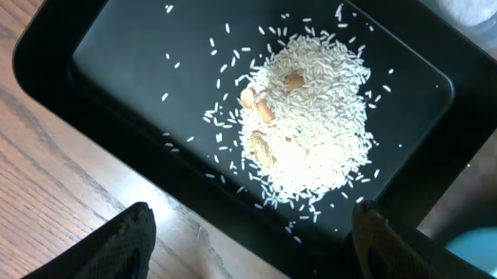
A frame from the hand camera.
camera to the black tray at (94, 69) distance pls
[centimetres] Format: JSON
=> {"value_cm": 22.6}
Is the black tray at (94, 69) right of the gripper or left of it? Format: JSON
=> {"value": "left"}
